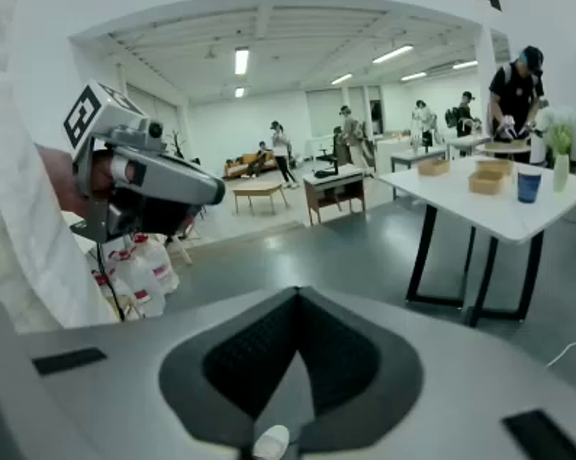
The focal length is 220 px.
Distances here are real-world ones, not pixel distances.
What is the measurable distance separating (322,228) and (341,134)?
9.501 feet

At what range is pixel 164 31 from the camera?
184.1 cm

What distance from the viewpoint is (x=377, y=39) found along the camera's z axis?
295.1 cm

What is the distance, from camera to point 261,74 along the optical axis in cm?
429.0

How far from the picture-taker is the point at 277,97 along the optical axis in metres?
4.98

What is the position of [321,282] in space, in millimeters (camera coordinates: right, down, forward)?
(237, 382, 1599)

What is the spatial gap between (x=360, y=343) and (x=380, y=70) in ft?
19.63

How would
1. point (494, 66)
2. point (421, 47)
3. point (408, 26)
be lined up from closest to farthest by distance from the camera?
point (494, 66) → point (408, 26) → point (421, 47)

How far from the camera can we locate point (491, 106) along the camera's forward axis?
4.544 ft

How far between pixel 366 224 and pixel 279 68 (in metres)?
4.19

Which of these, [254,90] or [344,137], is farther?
[254,90]

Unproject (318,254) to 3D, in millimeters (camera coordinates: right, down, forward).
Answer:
(265, 220, 1938)

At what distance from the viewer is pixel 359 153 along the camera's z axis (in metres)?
4.22

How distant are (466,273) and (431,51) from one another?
517.2 centimetres

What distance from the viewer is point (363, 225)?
222.1cm

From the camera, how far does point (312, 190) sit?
2.29 metres

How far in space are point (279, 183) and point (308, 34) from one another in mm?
2625

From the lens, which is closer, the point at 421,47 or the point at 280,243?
the point at 280,243

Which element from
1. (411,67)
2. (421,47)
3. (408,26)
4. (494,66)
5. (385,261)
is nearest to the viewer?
(385,261)

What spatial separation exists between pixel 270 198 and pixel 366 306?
4025 millimetres

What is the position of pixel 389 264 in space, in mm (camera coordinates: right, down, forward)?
(754, 283, 1578)

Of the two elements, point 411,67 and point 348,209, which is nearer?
point 348,209

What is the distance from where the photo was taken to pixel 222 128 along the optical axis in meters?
5.11
